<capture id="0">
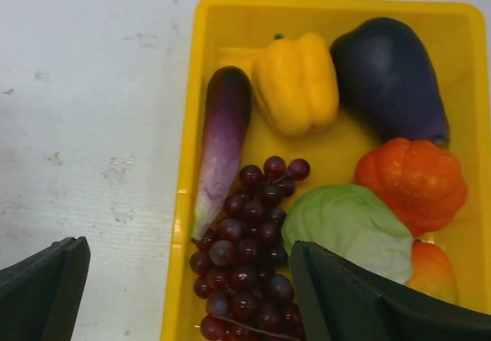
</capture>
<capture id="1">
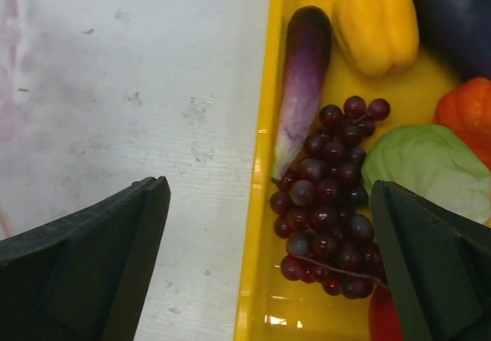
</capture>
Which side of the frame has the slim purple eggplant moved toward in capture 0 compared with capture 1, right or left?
Left
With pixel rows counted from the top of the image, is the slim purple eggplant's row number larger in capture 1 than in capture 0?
No
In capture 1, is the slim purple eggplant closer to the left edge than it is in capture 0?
No
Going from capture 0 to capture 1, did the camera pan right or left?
Left
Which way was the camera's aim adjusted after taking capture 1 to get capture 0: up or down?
Up
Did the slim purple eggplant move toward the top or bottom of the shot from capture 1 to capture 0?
Bottom
